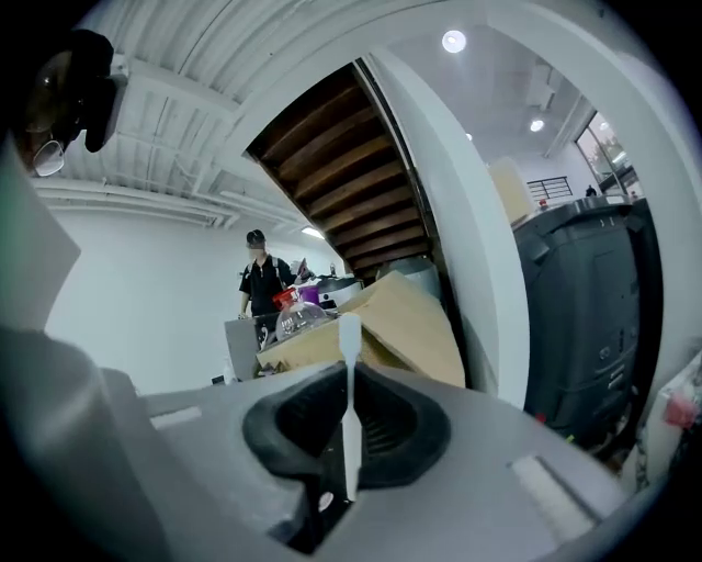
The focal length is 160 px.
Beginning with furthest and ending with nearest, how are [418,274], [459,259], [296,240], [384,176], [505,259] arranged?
[296,240] > [384,176] > [418,274] > [459,259] > [505,259]

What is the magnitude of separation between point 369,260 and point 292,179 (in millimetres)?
1503

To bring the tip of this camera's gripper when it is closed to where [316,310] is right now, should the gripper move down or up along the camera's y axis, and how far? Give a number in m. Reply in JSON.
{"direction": "down", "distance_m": 0.073}

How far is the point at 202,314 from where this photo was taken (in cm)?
174.5

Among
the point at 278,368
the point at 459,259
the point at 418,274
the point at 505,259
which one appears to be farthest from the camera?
the point at 418,274

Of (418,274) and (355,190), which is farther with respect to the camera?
(355,190)

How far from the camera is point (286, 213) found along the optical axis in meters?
2.413

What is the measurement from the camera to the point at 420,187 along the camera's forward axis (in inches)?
74.18

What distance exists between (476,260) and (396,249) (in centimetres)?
184.6

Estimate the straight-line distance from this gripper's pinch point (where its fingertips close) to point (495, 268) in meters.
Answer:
0.475

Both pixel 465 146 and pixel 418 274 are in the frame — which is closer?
pixel 465 146

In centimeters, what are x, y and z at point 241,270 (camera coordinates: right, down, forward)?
(-175.6, -16.7, 234.4)

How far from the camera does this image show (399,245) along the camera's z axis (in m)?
2.184

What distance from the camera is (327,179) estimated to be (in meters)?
1.531

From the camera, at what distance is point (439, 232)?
1934mm

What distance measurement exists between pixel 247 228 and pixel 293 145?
69.43 inches

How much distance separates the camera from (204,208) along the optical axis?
1582mm

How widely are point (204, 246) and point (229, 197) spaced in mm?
853

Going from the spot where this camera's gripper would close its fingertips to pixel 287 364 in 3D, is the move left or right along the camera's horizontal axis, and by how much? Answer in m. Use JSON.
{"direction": "left", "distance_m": 0.179}

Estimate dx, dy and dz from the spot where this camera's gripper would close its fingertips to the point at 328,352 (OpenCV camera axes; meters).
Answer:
(-0.041, 0.092, 0.210)

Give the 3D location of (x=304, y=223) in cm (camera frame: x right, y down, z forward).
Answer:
(-88.5, -106.1, 288.8)

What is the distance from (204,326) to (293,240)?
2.249 m

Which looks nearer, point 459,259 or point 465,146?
point 465,146

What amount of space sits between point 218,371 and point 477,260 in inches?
114.35

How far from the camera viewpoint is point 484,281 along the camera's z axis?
1.444 feet

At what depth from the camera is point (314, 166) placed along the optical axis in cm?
147.9

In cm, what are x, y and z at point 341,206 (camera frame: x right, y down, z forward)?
(-12.9, -87.9, 186.2)
